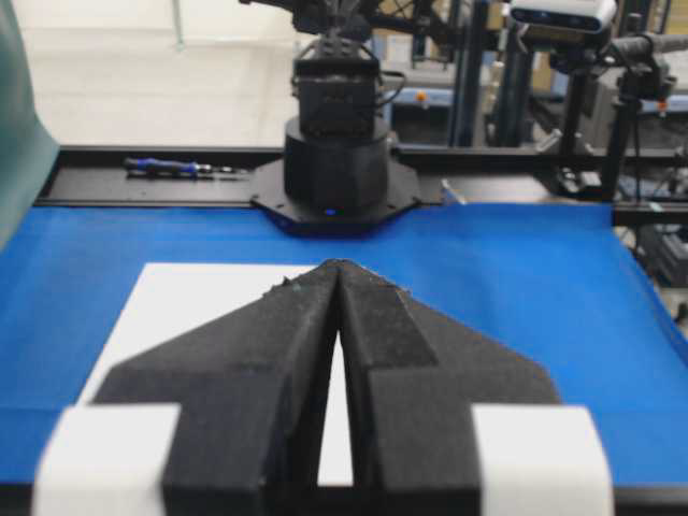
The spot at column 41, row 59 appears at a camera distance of 3.79 metres.
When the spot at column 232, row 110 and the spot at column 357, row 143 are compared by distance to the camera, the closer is the spot at column 357, row 143.
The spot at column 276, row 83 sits 3.43 metres from the camera.
